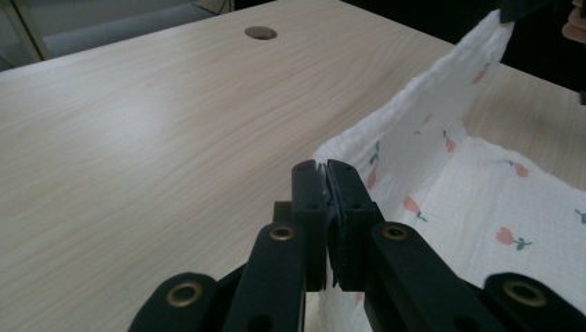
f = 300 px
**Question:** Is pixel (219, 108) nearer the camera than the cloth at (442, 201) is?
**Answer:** no

